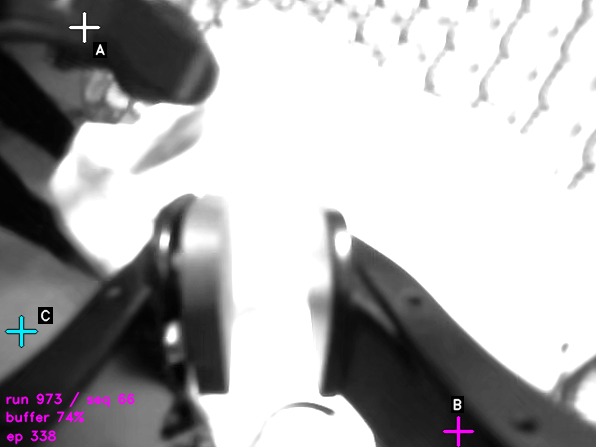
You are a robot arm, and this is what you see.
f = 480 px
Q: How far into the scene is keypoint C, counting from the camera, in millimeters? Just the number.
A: 1158
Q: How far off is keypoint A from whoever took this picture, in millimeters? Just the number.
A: 160
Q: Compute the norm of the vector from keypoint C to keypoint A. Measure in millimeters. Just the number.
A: 1230
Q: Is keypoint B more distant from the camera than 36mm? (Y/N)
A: Y
